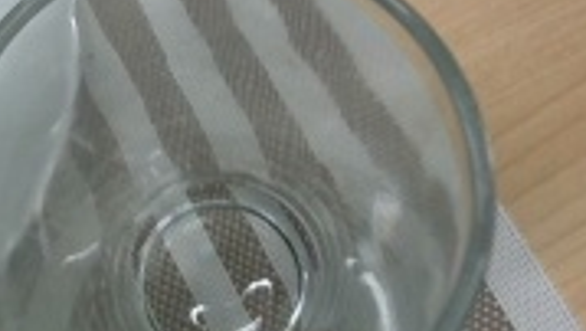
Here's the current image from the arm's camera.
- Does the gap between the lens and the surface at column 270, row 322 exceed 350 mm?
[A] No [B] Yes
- A
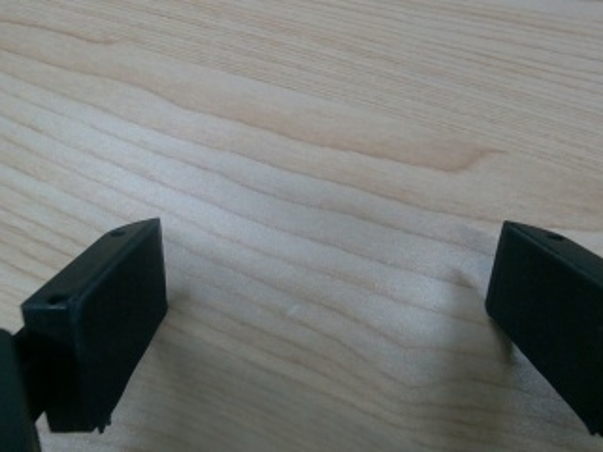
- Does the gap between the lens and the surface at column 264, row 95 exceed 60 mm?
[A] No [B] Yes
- B
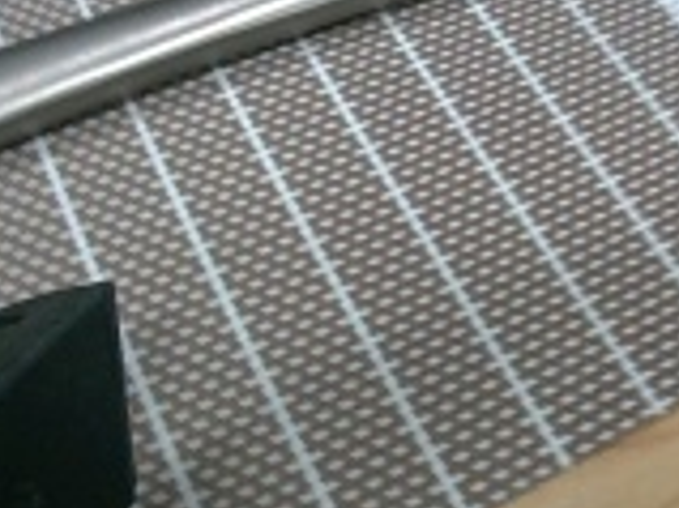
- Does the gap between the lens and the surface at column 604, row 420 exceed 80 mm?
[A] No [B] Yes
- B
